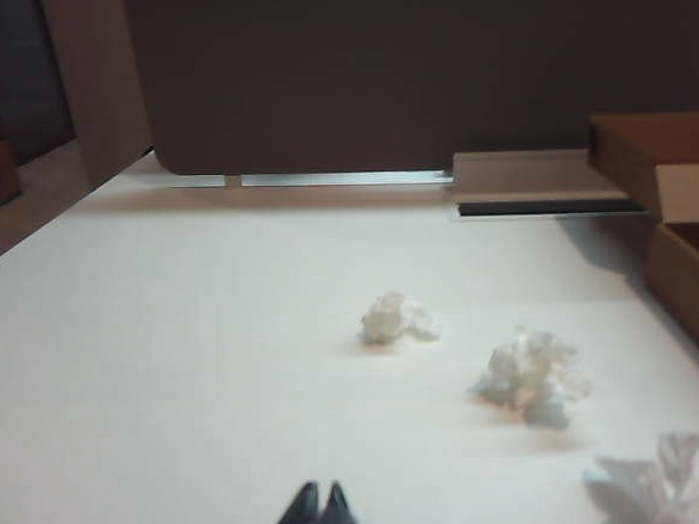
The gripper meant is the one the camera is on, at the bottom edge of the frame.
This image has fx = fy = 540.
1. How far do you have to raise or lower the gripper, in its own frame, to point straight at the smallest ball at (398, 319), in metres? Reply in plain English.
The up/down offset of the smallest ball at (398, 319) from the tool axis, in the gripper's own frame, is 0.144 m down.
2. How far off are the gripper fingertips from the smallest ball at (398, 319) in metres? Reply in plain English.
Measured at the fingertips, my distance to the smallest ball at (398, 319) is 0.322 m.
